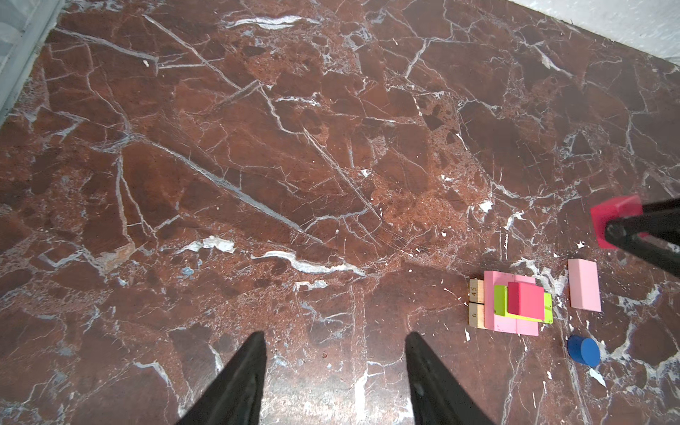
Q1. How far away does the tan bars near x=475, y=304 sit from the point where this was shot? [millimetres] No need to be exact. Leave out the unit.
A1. 282

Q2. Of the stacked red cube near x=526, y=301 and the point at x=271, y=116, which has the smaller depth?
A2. stacked red cube near x=526, y=301

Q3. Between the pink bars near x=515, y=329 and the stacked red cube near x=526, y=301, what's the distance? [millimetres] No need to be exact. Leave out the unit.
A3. 46

